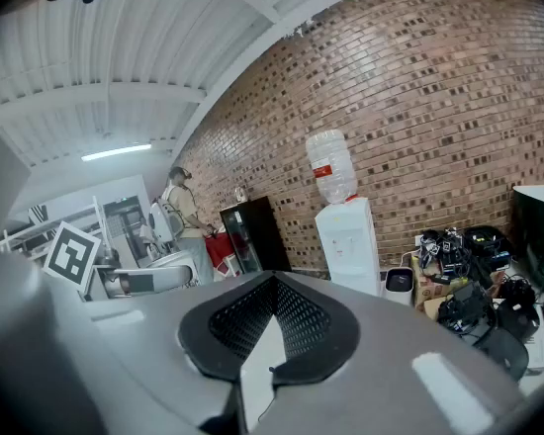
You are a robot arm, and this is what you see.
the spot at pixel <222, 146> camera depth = 72 inches
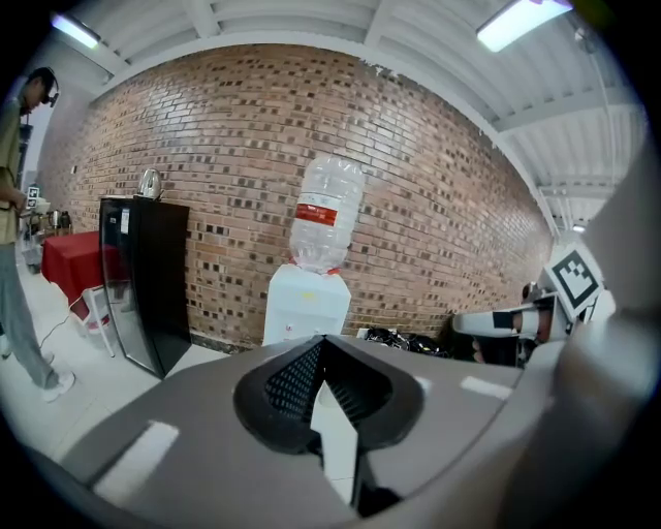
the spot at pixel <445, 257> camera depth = 43 inches
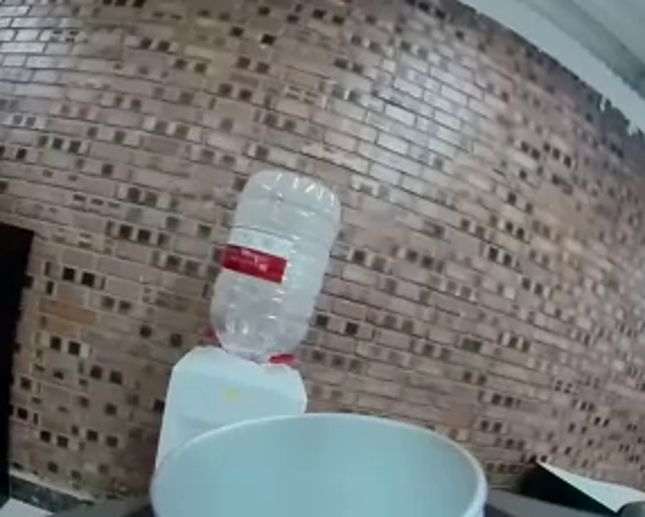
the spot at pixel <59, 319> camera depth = 38 inches
